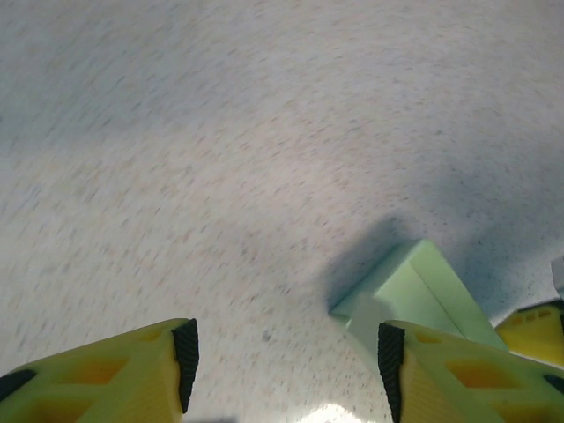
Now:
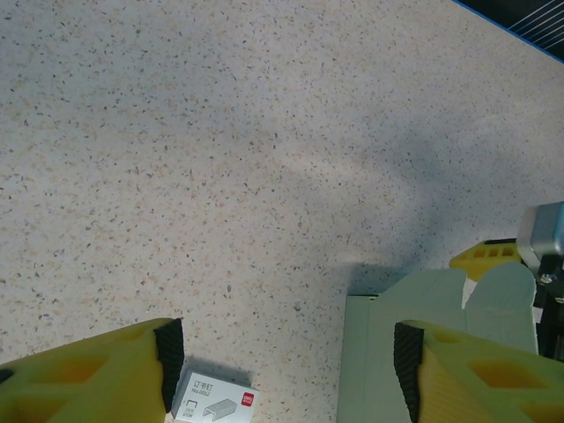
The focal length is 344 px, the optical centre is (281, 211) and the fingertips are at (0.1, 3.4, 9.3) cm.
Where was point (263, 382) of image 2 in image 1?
[251, 420]
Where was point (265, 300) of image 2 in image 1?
[230, 342]
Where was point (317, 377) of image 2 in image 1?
[310, 395]
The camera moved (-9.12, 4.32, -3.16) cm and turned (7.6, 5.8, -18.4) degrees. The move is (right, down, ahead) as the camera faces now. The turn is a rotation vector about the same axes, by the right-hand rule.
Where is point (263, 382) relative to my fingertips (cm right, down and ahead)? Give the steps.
Match in image 1: (251, 420)
Lens distortion: small
Without the rotation = (251, 420) rotated by (-7.6, -5.8, 18.4) degrees = (131, 465)
Disparity in x = 131 - 263 = -132 px
Pixels from centre = 131 - 281 = -150 px
Depth = (focal length * move right - pixels from centre * move ahead) / disparity = (344 * (-9.12) - (-150) * (-3.16)) / (-132) = (-3137.28 - 474) / (-132) = -3611.28 / (-132) = 27.4 cm
Right of the camera = (x - centre x) * depth / focal length = (263 - 281) * 27.4 / 344 = -1.4 cm
Down from the camera = (y - centre y) * depth / focal length = (382 - 211) * 27.4 / 344 = 13.6 cm
Offset = (right, down, depth) - fingertips = (-1.4, 13.6, 27.4) - (0.1, 3.4, 9.3) = (-1.5, 10.2, 18.1) cm
Would the fingertips close on that exact spot? no
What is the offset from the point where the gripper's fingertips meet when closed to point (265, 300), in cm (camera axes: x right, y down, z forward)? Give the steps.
Match in image 1: (230, 342)
Lens distortion: small
Without the rotation = (230, 342) rotated by (-7.6, -5.8, 18.4) degrees = (140, 370)
Disparity in x = 140 - 265 = -125 px
Pixels from centre = 140 - 281 = -141 px
Depth = (focal length * move right - pixels from centre * move ahead) / disparity = (344 * (-9.12) - (-141) * (-3.16)) / (-125) = (-3137.28 - 445.56) / (-125) = -3582.84 / (-125) = 28.7 cm
Right of the camera = (x - centre x) * depth / focal length = (265 - 281) * 28.7 / 344 = -1.3 cm
Down from the camera = (y - centre y) * depth / focal length = (300 - 211) * 28.7 / 344 = 7.4 cm
Offset = (right, down, depth) - fingertips = (-1.3, 7.4, 28.7) - (0.1, 3.4, 9.3) = (-1.4, 4.0, 19.4) cm
Would the fingertips close on that exact spot? no
